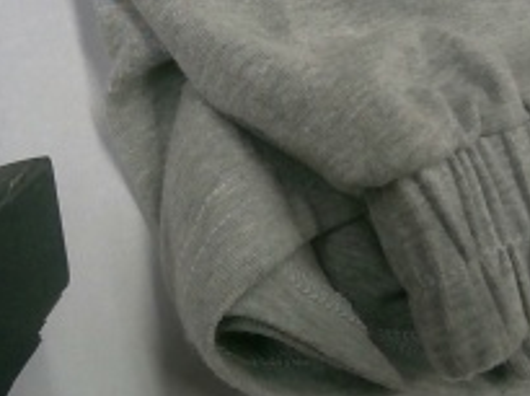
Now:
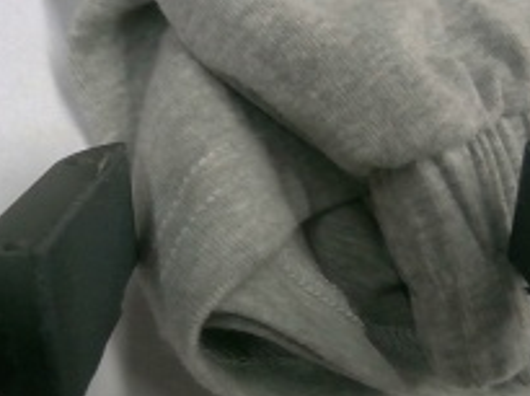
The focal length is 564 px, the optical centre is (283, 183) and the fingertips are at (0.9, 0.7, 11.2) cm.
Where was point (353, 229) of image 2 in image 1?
[358, 244]
